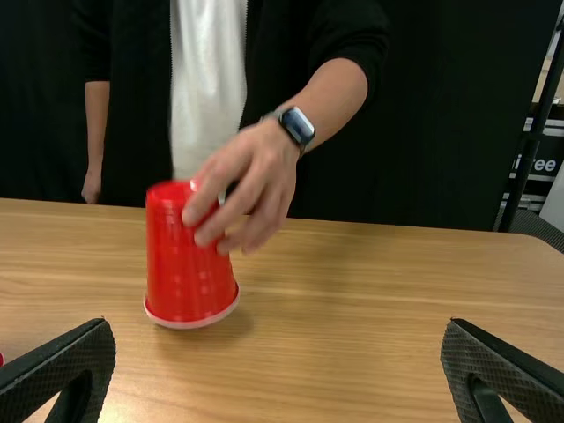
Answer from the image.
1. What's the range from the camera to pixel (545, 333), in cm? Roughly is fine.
I'd estimate 38 centimeters.
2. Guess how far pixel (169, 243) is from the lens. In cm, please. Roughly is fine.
Maybe 30 centimeters.
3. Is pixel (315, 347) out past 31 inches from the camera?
nope
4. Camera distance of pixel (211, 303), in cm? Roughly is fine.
Estimated at 33 centimeters.
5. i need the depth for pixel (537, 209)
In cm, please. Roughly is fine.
Maybe 210 centimeters.
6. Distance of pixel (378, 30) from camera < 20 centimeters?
nope
